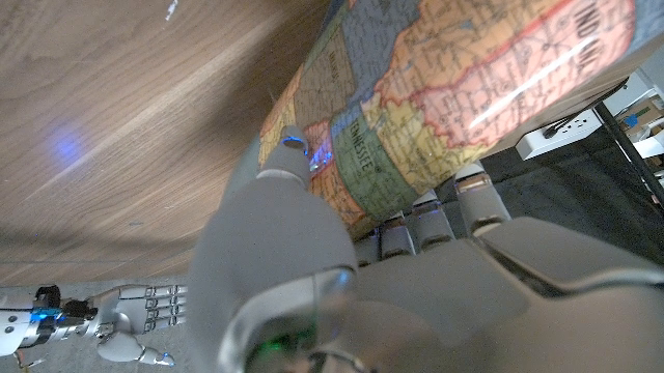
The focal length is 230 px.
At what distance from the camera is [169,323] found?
0.503 meters

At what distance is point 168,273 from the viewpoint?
36.02 inches

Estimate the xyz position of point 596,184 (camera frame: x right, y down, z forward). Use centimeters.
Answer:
(71.7, -3.3, 62.6)

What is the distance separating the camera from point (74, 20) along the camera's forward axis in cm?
16.5

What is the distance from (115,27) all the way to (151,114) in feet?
0.296

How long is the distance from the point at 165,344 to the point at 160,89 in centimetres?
102.0

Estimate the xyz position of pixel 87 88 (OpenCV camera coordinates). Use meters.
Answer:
(-0.225, -0.092, 0.210)

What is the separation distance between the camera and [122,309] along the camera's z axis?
1.446 feet

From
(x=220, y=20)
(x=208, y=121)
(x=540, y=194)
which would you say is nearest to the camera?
(x=220, y=20)

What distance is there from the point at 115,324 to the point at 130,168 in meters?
0.303

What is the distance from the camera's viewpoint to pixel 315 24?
211mm

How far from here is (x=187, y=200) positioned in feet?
1.446

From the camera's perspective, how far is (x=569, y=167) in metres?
0.654

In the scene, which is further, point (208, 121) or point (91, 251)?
point (91, 251)

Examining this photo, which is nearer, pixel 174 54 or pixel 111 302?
pixel 174 54

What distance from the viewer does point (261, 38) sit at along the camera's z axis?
0.211m

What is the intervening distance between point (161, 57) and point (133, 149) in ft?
0.478

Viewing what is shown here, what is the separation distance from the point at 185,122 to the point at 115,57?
0.085 metres

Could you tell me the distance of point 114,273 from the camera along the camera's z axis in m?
0.731

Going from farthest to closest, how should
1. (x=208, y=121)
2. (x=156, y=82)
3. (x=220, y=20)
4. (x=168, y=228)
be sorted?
(x=168, y=228) → (x=208, y=121) → (x=156, y=82) → (x=220, y=20)

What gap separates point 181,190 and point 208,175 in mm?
64

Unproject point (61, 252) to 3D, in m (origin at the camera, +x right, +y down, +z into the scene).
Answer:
(-0.593, 0.109, 0.503)
